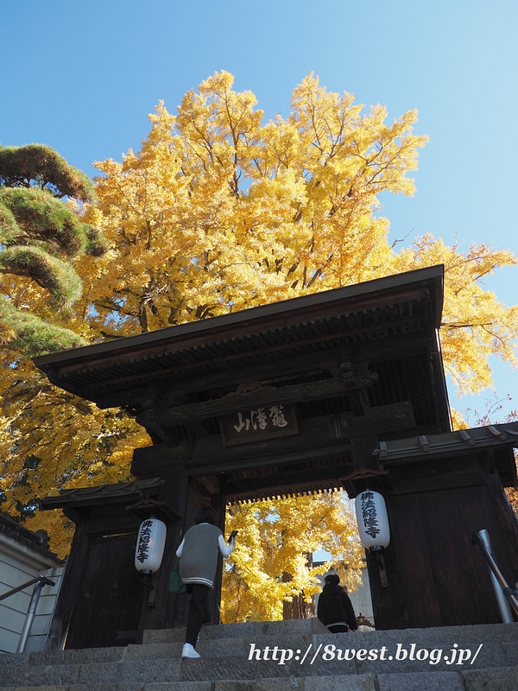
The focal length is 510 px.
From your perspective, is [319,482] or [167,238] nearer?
[319,482]

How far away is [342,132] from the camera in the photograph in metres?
18.2

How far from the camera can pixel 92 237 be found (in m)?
12.5

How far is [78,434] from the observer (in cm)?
1275

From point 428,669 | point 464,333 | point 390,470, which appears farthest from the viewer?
point 464,333

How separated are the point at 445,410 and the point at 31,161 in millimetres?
11244

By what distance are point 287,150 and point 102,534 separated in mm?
14275

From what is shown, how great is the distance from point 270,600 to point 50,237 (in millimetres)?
10034

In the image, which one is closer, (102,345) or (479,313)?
(102,345)

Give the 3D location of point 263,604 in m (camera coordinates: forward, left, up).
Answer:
(12.78, -0.12, -6.47)

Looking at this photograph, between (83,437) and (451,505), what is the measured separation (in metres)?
8.92

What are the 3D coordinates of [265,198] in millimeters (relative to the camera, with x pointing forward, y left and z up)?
(14578, -185, 4202)

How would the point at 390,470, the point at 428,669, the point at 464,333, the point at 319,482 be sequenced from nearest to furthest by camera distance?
the point at 428,669
the point at 390,470
the point at 319,482
the point at 464,333

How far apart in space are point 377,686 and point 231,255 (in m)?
10.7

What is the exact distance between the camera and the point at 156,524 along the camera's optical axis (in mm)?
7641

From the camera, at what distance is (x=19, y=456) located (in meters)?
13.2

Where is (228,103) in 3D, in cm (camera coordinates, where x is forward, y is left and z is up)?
(1847, 111, 876)

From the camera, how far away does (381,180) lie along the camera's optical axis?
17.1m

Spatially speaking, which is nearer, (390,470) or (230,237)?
(390,470)

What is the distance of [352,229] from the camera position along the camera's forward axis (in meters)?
14.9

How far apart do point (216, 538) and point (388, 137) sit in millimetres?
15148

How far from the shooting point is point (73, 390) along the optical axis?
29.8 ft

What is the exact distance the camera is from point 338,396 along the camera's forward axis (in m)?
8.71
